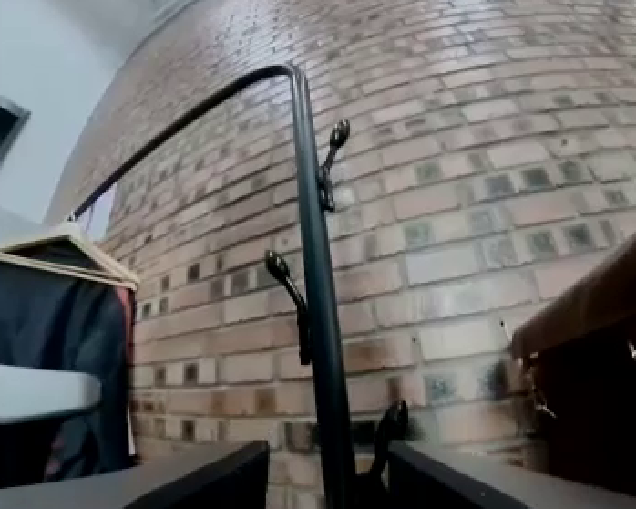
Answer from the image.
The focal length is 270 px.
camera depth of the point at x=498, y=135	46.4 centimetres
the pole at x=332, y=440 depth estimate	16.5 centimetres
